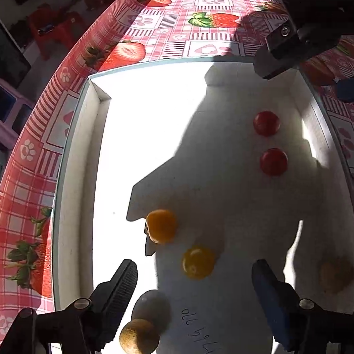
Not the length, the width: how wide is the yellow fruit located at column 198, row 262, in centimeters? 2.1 cm
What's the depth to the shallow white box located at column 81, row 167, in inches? 6.1 in
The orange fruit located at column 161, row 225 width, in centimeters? 2.0 cm
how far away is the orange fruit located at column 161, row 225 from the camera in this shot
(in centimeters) 13.0 cm
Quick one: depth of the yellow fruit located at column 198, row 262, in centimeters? 12.4 cm
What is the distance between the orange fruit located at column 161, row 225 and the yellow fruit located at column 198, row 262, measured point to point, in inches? 1.3 in
